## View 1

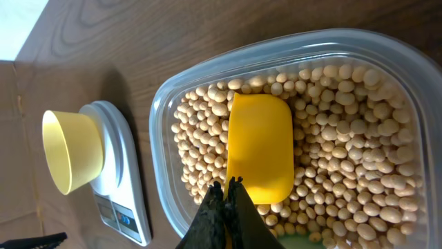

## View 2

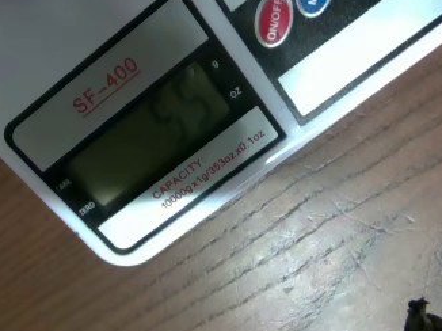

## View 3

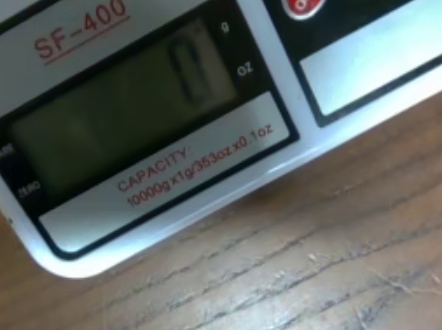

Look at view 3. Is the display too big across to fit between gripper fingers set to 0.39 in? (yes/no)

Yes.

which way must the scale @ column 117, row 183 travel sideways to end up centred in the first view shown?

Right.

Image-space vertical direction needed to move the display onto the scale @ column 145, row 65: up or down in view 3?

Up.

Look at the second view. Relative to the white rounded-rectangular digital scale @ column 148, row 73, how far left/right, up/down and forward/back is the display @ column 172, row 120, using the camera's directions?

0.3 in to the right, 0.5 in down, 0.2 in forward.

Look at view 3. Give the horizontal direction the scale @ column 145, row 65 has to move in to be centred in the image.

Right.

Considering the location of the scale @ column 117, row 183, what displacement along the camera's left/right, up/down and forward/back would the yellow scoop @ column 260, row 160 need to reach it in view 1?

6.6 in to the left, 2.7 in down, 8.4 in forward.

